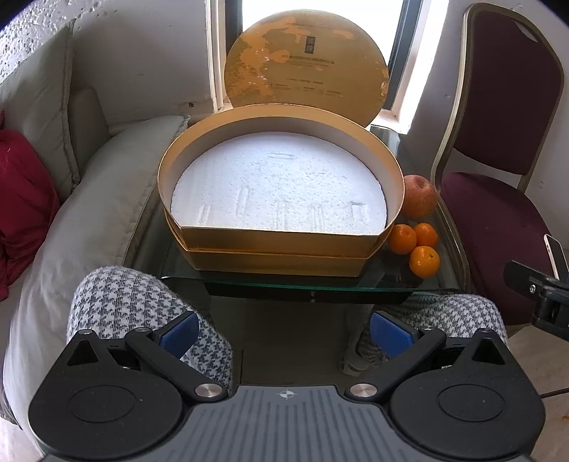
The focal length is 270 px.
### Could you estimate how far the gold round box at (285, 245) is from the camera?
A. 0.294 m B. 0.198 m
A

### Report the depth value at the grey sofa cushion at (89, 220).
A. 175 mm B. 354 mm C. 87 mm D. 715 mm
B

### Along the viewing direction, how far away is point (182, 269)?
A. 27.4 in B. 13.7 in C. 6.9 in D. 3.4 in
B

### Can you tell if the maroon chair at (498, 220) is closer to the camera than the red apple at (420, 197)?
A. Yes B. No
B

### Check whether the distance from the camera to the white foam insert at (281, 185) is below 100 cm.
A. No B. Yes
B

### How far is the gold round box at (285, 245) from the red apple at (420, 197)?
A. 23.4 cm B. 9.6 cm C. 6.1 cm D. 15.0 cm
A

